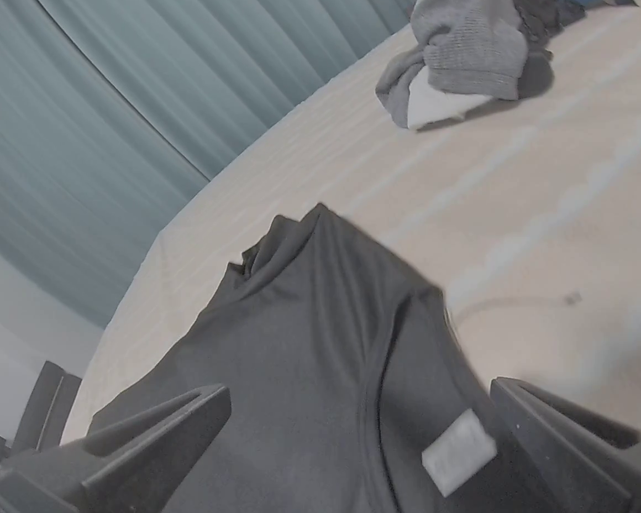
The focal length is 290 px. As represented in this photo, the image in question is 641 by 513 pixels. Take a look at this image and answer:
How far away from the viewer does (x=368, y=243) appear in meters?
0.214

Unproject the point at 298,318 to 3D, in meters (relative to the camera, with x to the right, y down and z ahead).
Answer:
(-0.018, 0.048, 0.220)

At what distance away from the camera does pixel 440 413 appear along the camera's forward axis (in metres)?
0.116

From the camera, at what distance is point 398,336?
0.505 feet

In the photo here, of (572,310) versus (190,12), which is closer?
(572,310)

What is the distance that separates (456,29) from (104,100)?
1.644 metres

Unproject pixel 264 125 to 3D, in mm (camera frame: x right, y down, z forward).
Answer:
(-289, -648, 1346)

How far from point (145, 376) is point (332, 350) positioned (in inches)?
13.24

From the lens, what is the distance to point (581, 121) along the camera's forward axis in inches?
5.99

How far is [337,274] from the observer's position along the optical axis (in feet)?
0.693

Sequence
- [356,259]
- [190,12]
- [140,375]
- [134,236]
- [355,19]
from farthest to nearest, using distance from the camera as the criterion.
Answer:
[134,236] > [355,19] > [190,12] > [140,375] > [356,259]

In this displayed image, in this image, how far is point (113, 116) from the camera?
1.201 m

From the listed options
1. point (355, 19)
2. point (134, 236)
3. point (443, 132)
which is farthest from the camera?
point (134, 236)

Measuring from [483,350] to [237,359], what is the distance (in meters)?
0.198

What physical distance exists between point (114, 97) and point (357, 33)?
1.242 m

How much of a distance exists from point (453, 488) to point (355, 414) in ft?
0.208

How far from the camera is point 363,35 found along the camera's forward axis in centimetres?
116.5

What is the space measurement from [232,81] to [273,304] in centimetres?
133.4

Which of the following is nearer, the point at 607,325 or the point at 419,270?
the point at 607,325

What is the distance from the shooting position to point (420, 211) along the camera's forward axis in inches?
8.47

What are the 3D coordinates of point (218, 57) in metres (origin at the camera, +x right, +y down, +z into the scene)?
(-0.493, -0.906, 1.125)

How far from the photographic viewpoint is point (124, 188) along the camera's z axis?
1.443 m
